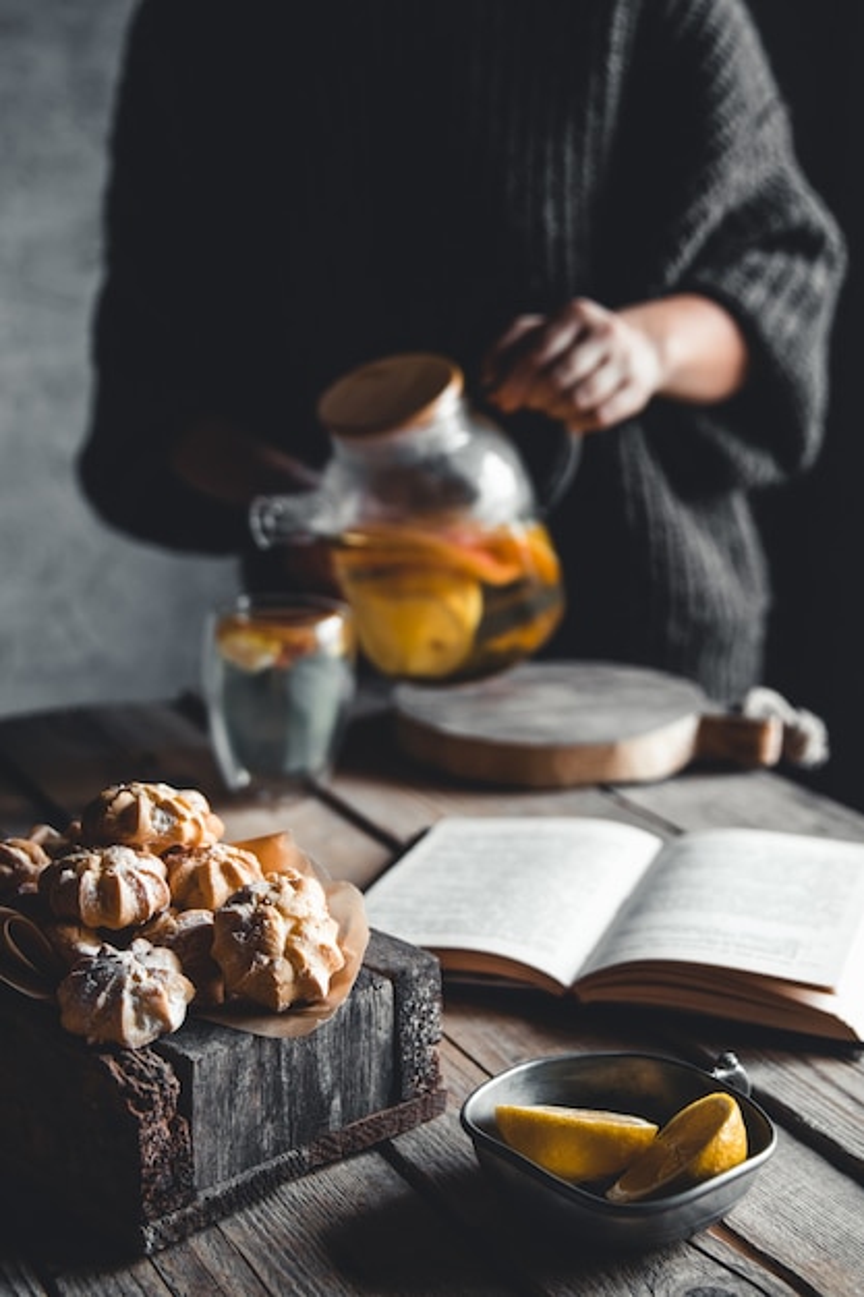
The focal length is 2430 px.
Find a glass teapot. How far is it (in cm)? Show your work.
Pixel: (425, 523)
Edges: (355, 369), (492, 672)
Apparent span = sqrt((492 - 355)^2 + (672 - 369)^2) = 333 px
True span: about 19.8 cm
Depth = focal length * true span / apparent span = 2430 * 19.8 / 333 = 144.5 cm
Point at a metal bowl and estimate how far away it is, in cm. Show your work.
Pixel: (616, 1094)
Edges: (463, 1123), (769, 1153)
Apparent span = sqrt((769 - 463)^2 + (1153 - 1123)^2) = 307 px
True span: about 12.3 cm
Depth = focal length * true span / apparent span = 2430 * 12.3 / 307 = 97.4 cm
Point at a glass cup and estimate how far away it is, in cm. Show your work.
Pixel: (278, 688)
Edges: (266, 796), (289, 595)
Apparent span = sqrt((289 - 266)^2 + (796 - 595)^2) = 202 px
True span: about 11.8 cm
Depth = focal length * true span / apparent span = 2430 * 11.8 / 202 = 142.0 cm
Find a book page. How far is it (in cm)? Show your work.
Pixel: (512, 887)
Edges: (367, 902), (643, 873)
Apparent span = sqrt((643 - 367)^2 + (902 - 873)^2) = 278 px
True span: about 14.4 cm
Depth = focal length * true span / apparent span = 2430 * 14.4 / 278 = 125.9 cm
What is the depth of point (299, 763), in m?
1.439
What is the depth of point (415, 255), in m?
1.762
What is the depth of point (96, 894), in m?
0.992
